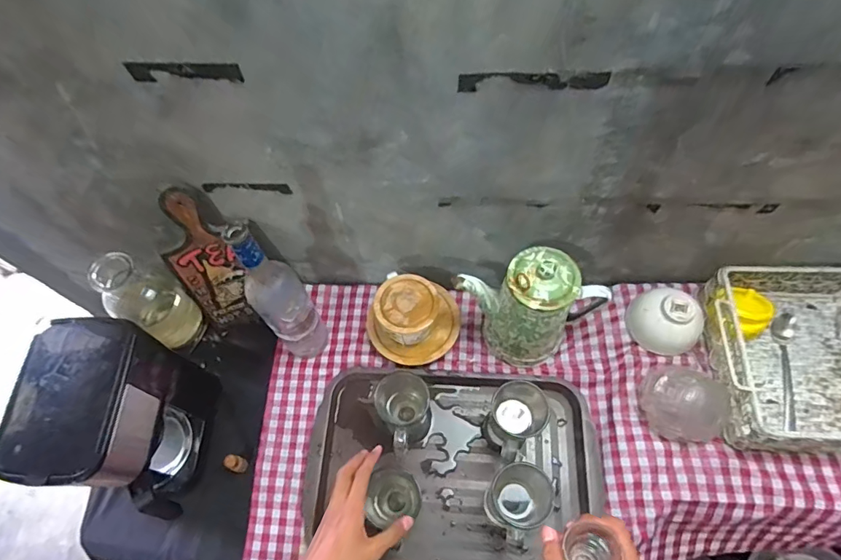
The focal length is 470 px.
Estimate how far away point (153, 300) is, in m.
0.731
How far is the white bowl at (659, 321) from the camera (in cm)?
73.2
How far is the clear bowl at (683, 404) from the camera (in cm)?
67.0
